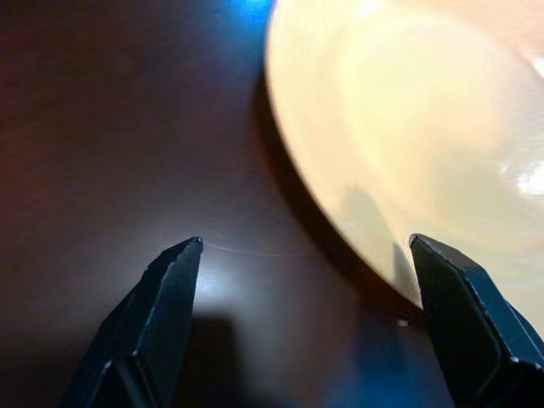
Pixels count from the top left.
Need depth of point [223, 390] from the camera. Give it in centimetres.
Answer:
10.5 cm
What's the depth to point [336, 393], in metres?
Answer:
0.111 m
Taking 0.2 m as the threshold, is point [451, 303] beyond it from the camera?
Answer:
No
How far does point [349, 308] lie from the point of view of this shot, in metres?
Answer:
0.121 m
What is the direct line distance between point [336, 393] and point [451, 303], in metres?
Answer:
0.053 m
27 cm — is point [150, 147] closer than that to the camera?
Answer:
Yes
